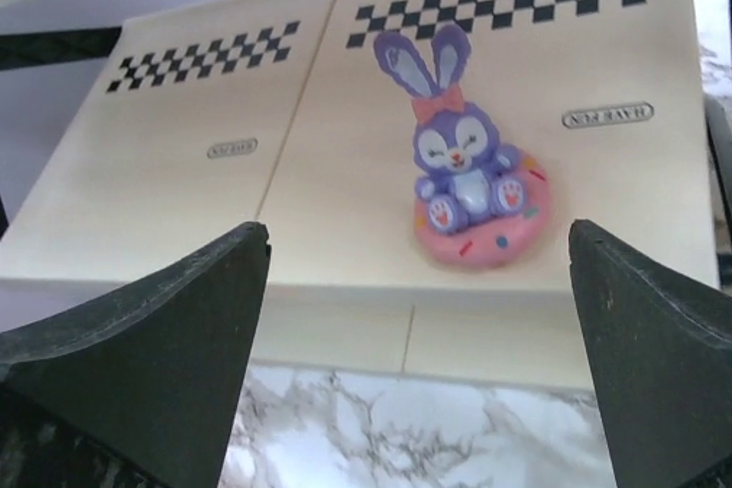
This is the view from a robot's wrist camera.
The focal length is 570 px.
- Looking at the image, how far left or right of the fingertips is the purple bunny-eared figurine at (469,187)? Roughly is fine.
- 19 mm right.
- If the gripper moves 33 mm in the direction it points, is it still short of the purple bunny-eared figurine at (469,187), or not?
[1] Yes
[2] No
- 1
